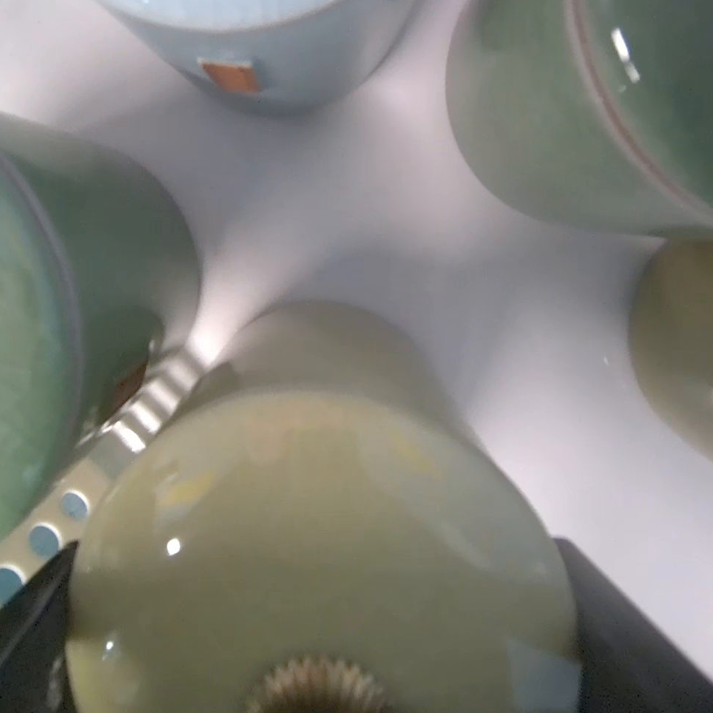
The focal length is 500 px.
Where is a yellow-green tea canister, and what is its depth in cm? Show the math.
Pixel: (312, 555)
Endpoints: (83, 533), (548, 533)
Size in pixels = 548 - 83 = 465 px
True size ≈ 6.8 cm
Distance from the camera = focal length * true size / size in pixels = 500 * 6.8 / 465 = 7.3 cm
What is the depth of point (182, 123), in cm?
15.1
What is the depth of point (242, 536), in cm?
6.8
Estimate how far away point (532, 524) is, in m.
0.071
